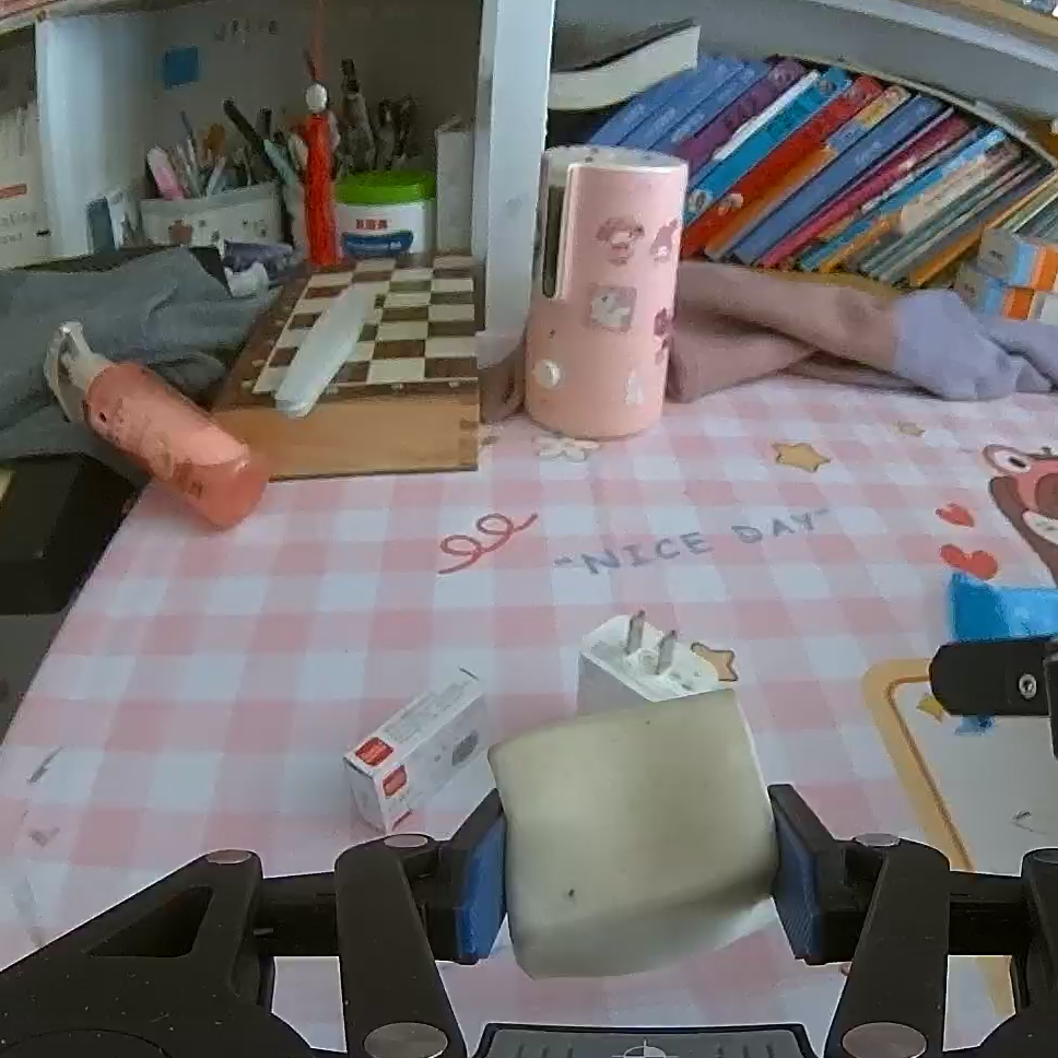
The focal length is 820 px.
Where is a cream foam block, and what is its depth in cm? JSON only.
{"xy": [638, 831], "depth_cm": 12.7}
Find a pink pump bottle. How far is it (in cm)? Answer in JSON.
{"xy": [153, 427], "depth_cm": 34.2}
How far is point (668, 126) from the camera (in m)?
0.58
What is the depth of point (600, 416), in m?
0.46
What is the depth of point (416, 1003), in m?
0.07
